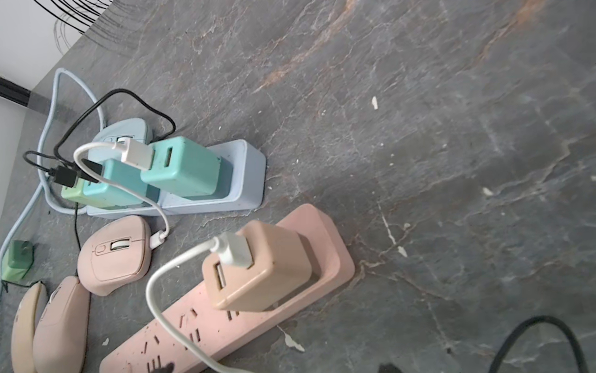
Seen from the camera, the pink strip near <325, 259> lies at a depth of 0.164 meters.
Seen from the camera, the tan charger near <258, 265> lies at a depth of 0.129 meters.
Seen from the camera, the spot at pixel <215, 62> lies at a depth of 0.316 meters.
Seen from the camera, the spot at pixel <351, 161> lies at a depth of 0.204 meters.
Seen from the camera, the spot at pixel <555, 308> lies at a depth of 0.135 meters.
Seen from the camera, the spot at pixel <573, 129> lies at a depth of 0.150 meters.
